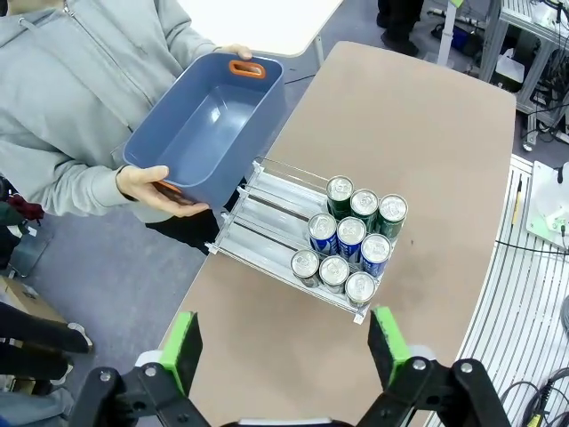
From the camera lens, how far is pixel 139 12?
0.472 m

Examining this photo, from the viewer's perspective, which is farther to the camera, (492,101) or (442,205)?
(492,101)

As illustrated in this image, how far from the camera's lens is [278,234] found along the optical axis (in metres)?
0.714

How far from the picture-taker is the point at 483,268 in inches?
23.66

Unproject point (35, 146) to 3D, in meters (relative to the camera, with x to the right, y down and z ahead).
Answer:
(-0.455, -0.126, 0.442)

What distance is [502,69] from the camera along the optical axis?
148.2cm

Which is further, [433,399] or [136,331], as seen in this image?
[136,331]

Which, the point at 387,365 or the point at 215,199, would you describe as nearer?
the point at 387,365

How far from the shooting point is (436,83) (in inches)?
31.48

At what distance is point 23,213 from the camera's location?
5.824 ft

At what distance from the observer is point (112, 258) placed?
182.4 centimetres

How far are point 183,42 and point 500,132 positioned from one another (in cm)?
83.4

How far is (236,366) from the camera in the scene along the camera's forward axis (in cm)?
62.6

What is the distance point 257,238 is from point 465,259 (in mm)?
468

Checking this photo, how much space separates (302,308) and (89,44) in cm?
64.8

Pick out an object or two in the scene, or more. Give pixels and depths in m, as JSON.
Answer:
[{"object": "blue bin", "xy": [209, 124], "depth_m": 0.601}, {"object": "table", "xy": [426, 142], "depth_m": 0.736}]

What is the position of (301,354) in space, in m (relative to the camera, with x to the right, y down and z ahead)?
(0.032, 0.283, 0.613)

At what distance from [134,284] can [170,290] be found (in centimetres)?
25.8
